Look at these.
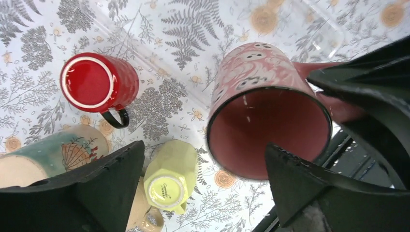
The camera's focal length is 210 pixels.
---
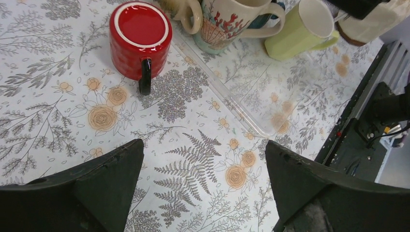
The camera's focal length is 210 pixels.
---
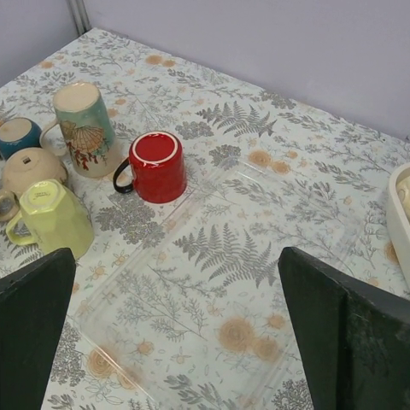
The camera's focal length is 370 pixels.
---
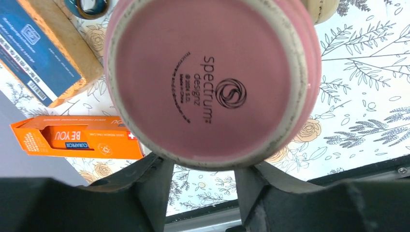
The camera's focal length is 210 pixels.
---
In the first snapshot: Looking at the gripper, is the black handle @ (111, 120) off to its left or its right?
left
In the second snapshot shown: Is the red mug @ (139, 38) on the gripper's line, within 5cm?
No
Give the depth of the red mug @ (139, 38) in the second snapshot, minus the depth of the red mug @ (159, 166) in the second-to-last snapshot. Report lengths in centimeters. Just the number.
-27.6
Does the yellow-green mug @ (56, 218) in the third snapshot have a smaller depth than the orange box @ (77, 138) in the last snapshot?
No
